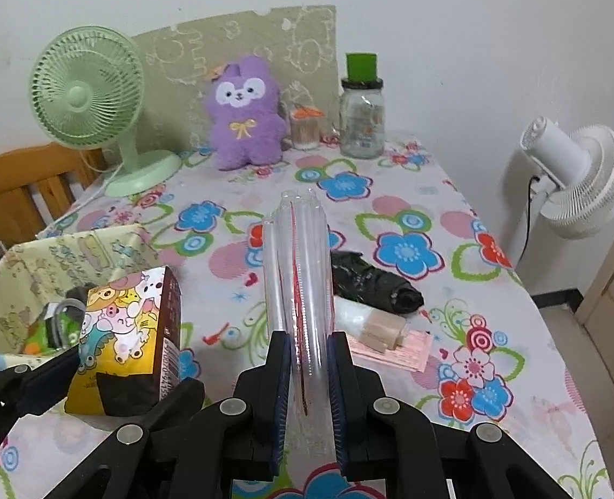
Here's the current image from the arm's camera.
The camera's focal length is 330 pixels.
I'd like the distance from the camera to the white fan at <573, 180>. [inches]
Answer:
21.1 inches
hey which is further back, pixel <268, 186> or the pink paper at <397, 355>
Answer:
Pixel <268, 186>
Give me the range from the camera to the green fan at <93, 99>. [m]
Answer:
0.396 metres
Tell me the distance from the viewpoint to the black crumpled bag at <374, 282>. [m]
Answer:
0.292 metres
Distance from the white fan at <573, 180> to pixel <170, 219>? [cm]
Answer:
78.9 centimetres
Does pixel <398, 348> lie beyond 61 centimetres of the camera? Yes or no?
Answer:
No
